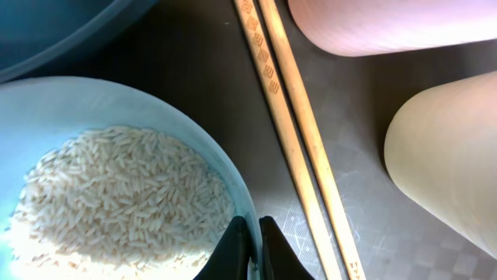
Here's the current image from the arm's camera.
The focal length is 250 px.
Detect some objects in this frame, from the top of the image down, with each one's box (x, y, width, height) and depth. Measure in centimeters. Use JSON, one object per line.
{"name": "wooden chopstick", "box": [235, 0, 107, 280], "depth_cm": 11.0}
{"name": "wooden chopstick", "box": [259, 0, 107, 280], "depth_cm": 11.3}
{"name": "white rice", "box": [6, 126, 228, 153], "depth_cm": 10.5}

